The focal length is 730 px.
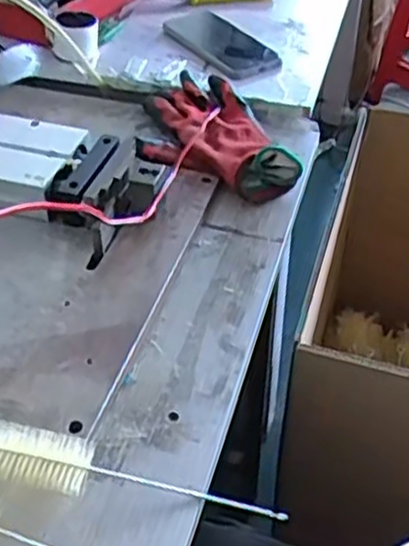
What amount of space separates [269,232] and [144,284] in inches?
5.23

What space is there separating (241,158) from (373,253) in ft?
1.487

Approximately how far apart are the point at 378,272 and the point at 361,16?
106.7 centimetres

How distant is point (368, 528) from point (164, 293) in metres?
0.340

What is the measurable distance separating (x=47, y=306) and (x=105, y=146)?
0.596 feet

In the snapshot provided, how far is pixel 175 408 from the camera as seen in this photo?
531mm

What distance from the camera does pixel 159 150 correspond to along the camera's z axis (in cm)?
73.6

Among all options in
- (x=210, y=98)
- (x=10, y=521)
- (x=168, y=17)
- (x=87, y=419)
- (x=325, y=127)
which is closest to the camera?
(x=10, y=521)

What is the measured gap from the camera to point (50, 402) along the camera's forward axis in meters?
0.524

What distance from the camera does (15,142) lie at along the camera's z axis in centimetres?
69.2

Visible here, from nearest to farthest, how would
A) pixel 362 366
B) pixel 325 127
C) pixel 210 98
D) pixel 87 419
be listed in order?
pixel 87 419, pixel 362 366, pixel 210 98, pixel 325 127

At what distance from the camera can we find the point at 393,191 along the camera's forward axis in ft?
3.318

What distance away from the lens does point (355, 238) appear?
1.074 m

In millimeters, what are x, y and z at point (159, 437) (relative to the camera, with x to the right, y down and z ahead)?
(-31, 111, 513)

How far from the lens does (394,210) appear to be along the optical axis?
3.391 feet

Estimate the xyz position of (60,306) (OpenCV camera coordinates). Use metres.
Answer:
(-0.114, 0.025, 0.588)

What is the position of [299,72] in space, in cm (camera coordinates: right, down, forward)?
(11.4, -24.0, 85.9)

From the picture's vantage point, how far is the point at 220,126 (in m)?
0.753

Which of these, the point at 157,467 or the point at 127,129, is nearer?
the point at 157,467

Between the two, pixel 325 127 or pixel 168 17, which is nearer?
pixel 168 17

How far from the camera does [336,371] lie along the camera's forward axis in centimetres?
62.2

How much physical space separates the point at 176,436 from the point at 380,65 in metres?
1.847

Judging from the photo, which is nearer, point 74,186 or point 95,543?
point 95,543
